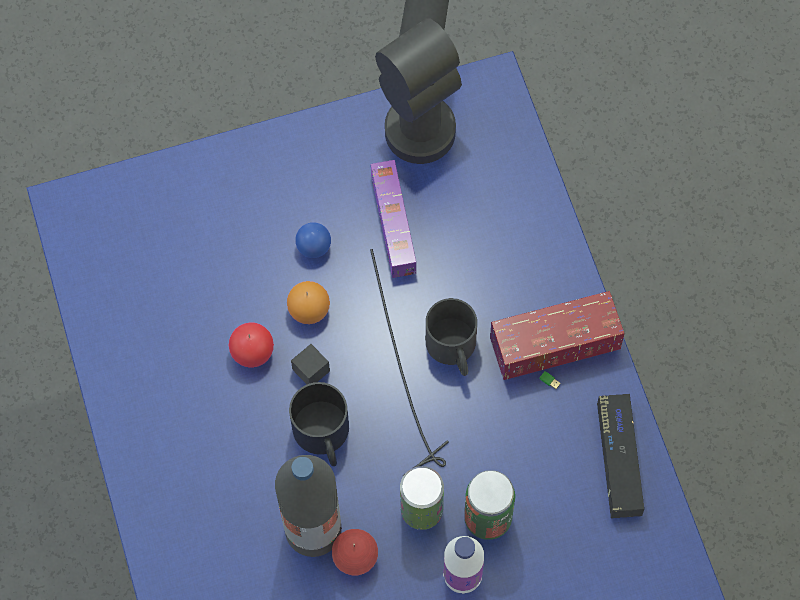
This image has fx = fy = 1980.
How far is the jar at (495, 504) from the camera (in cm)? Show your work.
Real size ≈ 7.3 cm
Edges: (465, 503), (513, 506)
Apparent size = √((513 - 465)² + (506 - 503)²) = 48 px
Depth = focal length · real size / apparent size = 1980 · 7.3 / 48 = 301.1 cm
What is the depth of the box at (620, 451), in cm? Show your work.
Real size ≈ 19.5 cm
Edges: (613, 395), (628, 516)
Apparent size = √((628 - 613)² + (516 - 395)²) = 122 px
Depth = focal length · real size / apparent size = 1980 · 19.5 / 122 = 316.5 cm
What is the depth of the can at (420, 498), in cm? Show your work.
Real size ≈ 6.4 cm
Edges: (400, 498), (443, 498)
Apparent size = 443 - 400 = 43 px
Depth = focal length · real size / apparent size = 1980 · 6.4 / 43 = 294.7 cm
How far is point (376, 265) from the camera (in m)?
3.235
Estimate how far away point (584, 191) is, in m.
4.159
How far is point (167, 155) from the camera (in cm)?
332.2
